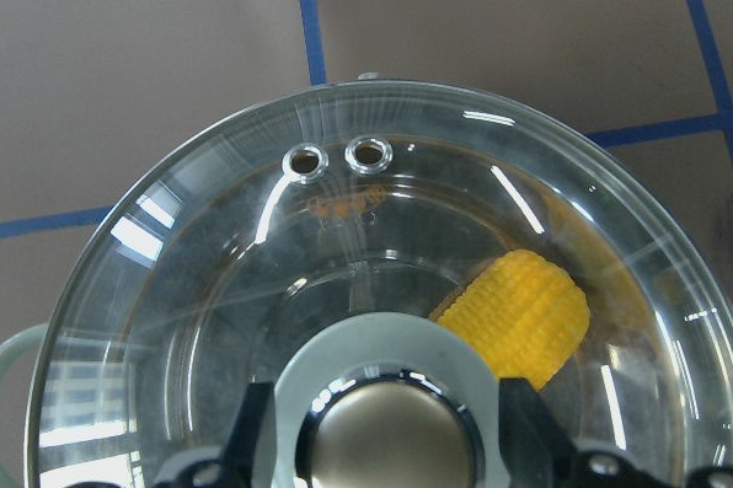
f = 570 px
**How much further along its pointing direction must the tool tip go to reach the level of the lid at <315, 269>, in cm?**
around 10.5 cm

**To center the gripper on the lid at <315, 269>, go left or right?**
left

